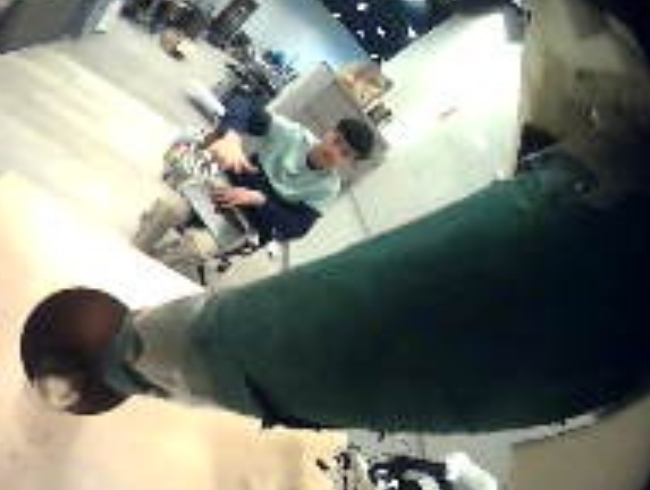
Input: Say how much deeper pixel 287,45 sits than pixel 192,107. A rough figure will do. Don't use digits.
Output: nine feet
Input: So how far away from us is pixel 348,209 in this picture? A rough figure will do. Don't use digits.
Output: eight feet
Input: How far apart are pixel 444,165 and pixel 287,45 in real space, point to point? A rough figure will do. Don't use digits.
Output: eighteen feet
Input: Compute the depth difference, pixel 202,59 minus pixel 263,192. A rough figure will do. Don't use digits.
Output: nine feet
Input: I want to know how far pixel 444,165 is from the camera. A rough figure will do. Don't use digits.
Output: six feet
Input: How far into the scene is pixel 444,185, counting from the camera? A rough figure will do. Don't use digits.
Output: six feet
